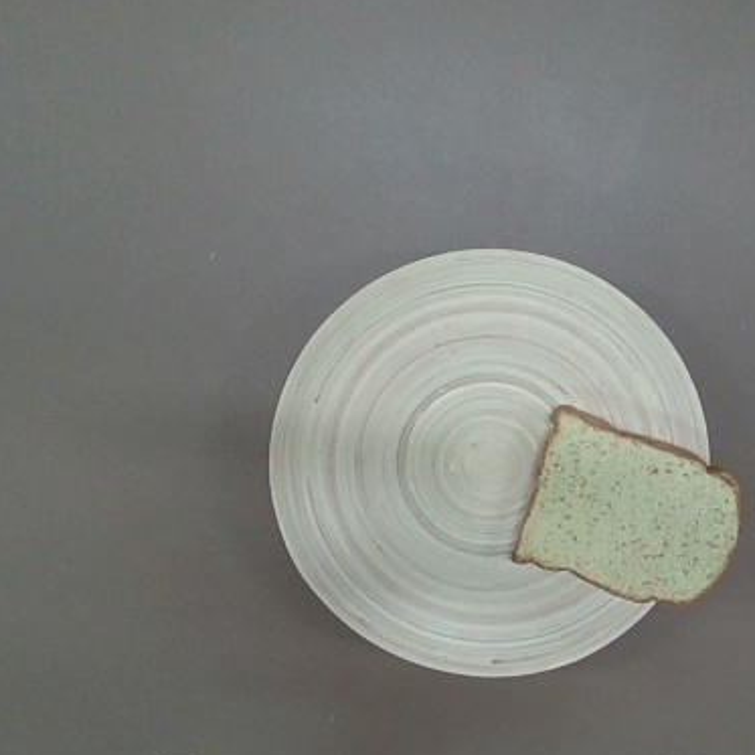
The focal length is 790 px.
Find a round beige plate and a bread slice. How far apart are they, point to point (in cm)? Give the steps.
Round beige plate: pixel (424, 393), depth ~ 54.9 cm
Bread slice: pixel (630, 511), depth ~ 53.4 cm
Offset in the image plane ~ 16.3 cm
Depth offset = 54.9 - 53.4 = 1.5 cm
Straight-line distance = sqrt(offset in the image plane**2 + depth offset**2) = sqrt(16.3**2 + 1.5**2) = 16.4 cm
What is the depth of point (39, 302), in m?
0.54
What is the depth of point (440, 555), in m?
0.58
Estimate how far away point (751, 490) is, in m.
0.58
